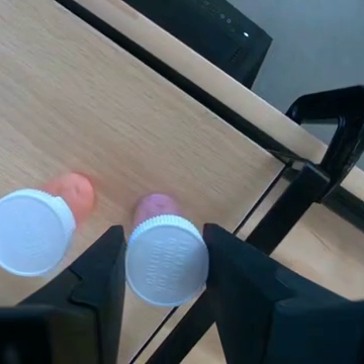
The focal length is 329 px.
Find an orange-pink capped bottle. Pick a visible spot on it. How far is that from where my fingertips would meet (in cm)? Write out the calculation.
Where the fingertips would meet: pixel (167, 238), depth ≈ 10.9 cm
Orange-pink capped bottle: pixel (29, 231), depth ≈ 9.8 cm
Ahead = object depth - fingertip depth = 9.8 - 10.9 = -1.1 cm
Right of the fingertips ≈ -4.2 cm
Down from the fingertips ≈ -0.4 cm
Distance = √(ahead² + right² + down²) = √((-1.1)² + (-4.2)² + (-0.4)²) = 4.4 cm
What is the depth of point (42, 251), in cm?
9.9
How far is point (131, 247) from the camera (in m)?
0.098
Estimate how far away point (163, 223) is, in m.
0.096
